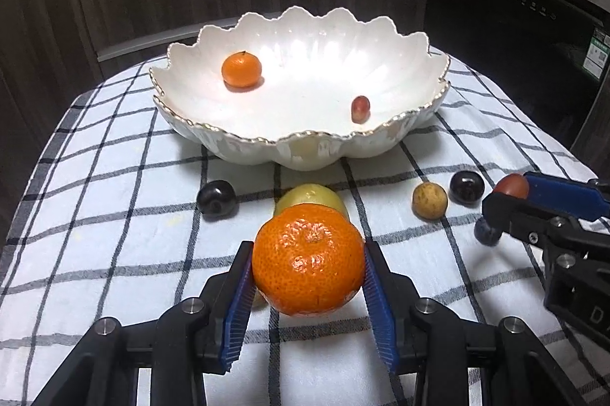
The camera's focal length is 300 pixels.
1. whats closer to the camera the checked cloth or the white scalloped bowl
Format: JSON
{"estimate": "checked cloth"}
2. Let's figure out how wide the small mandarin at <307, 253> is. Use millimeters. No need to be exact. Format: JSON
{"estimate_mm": 40}
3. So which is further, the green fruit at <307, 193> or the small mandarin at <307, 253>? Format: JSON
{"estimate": "green fruit"}
